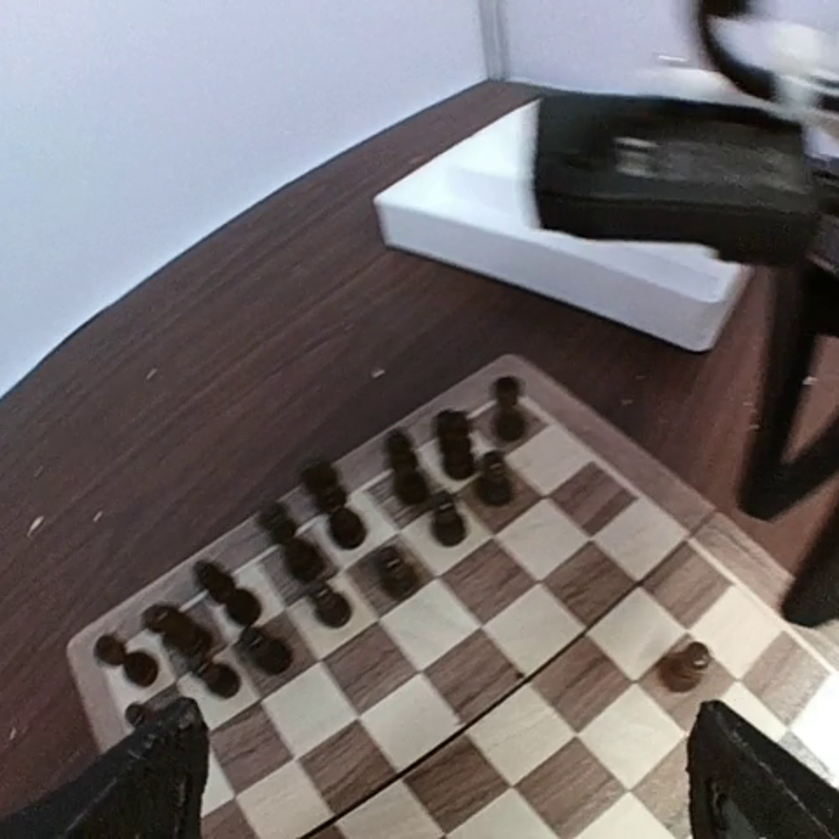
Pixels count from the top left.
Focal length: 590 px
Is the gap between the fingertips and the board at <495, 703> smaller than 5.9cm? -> no
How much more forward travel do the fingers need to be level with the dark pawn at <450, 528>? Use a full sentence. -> Moving straight along its axis, the tool tip reaches the level of the dark pawn at <450, 528> after 15.0cm.
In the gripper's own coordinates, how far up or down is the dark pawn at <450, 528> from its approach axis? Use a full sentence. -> In the gripper's own frame, the vertical correction needed to align with the dark pawn at <450, 528> is 5.3cm down.
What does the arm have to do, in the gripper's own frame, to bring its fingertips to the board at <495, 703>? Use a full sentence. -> In the end effector's own frame, reaching the board at <495, 703> takes a move of 1.7cm right, 9.2cm down and 8.5cm forward.
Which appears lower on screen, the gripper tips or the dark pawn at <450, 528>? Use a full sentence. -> The gripper tips are lower in the 2D image.
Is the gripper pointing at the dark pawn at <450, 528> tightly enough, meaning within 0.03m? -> no
